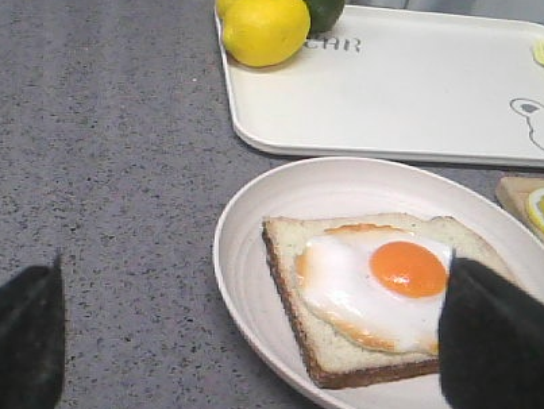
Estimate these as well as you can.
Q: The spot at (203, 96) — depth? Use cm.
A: 51.8 cm.
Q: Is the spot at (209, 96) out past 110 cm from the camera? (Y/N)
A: N.
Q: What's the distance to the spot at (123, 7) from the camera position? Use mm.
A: 621 mm.
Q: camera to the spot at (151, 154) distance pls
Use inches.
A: 17.7 in.
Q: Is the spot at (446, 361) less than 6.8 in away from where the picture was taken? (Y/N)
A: Y.
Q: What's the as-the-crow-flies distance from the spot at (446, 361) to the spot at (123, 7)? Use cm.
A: 58.3 cm.
